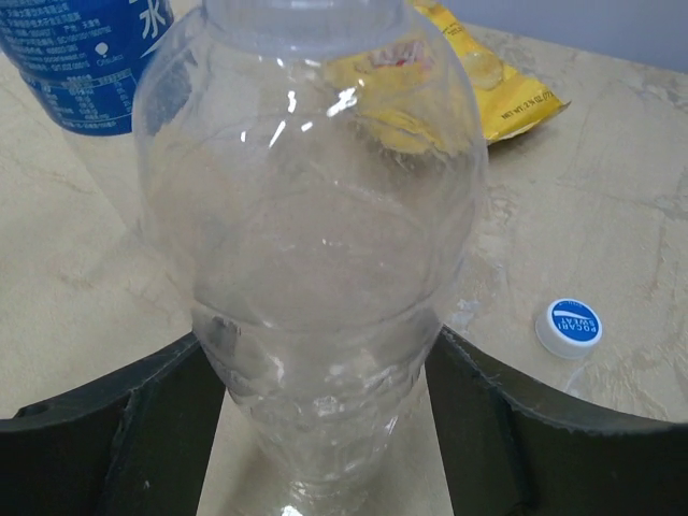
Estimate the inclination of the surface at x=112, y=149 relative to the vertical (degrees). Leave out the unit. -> 15
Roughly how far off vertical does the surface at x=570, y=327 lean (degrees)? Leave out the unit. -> 87
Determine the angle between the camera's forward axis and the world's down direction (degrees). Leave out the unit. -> 38
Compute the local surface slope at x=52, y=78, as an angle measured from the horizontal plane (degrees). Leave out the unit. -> 86
